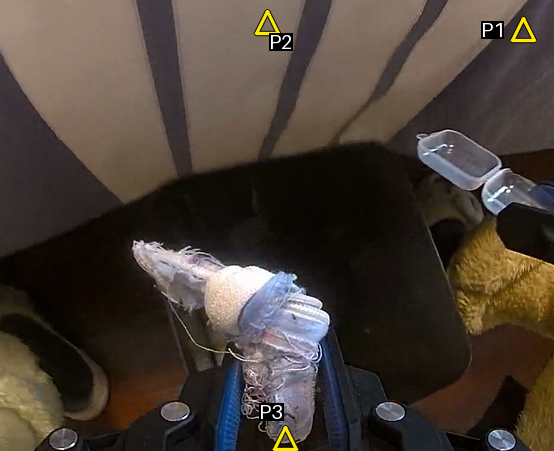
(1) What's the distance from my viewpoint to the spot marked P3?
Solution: 10.8 centimeters
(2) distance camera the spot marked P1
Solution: 13.1 centimeters
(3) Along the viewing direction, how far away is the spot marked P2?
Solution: 11.2 centimeters
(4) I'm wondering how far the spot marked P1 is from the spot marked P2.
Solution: 12.6 centimeters
